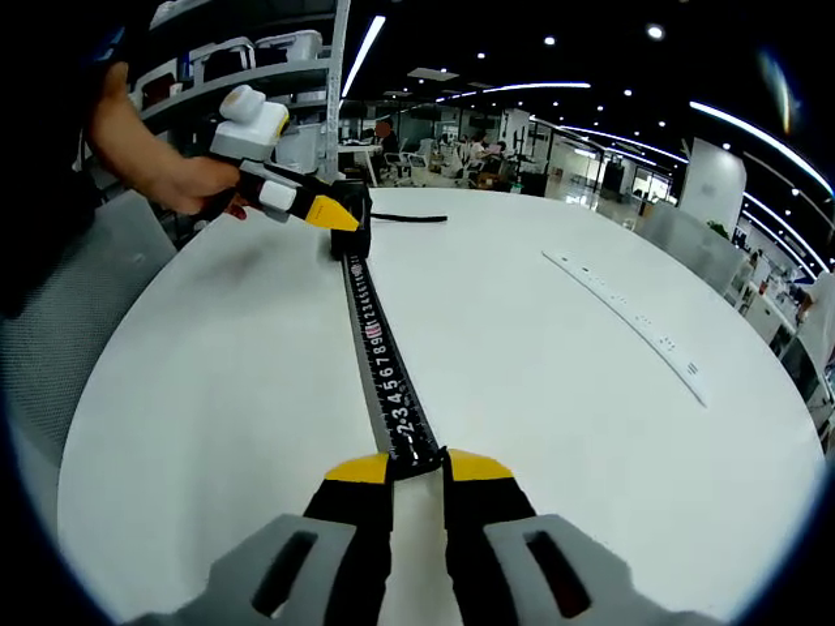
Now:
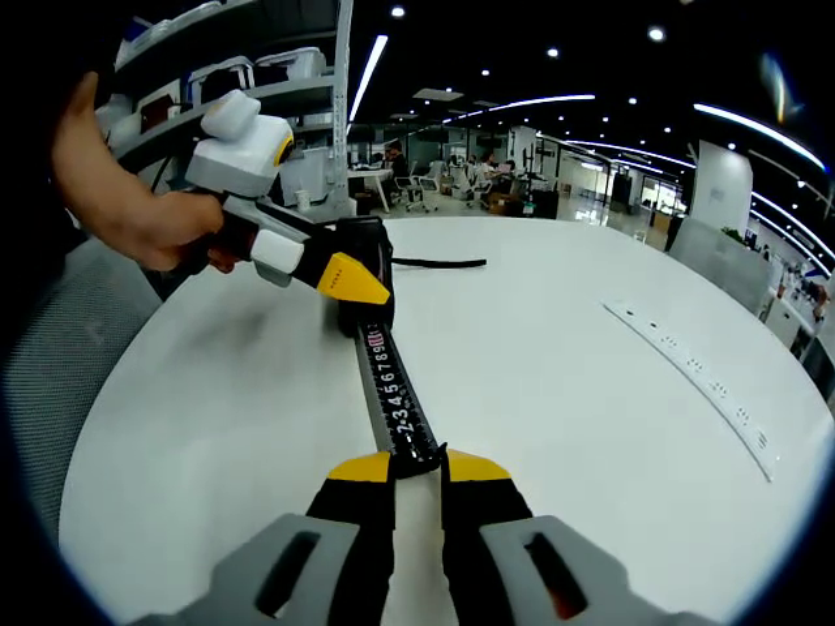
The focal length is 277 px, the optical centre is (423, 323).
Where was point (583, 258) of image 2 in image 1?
[539, 223]
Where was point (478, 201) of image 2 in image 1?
[466, 180]
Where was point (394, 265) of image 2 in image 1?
[374, 220]
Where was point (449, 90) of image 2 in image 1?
[444, 71]
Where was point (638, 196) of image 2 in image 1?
[630, 185]
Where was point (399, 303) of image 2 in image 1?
[375, 242]
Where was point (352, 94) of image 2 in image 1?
[346, 71]
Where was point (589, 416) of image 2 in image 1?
[504, 310]
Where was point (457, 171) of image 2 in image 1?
[447, 149]
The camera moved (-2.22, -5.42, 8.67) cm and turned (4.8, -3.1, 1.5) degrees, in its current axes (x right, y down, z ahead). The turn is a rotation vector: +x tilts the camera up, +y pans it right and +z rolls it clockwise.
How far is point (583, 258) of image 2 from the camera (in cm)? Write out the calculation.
Same point in image 1: (539, 223)
Lens distortion: too large to triangulate
Estimated depth ~ 41.1 cm
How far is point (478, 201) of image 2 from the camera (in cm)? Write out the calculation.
Same point in image 1: (466, 180)
Lens distortion: too large to triangulate
Estimated depth ~ 475.1 cm
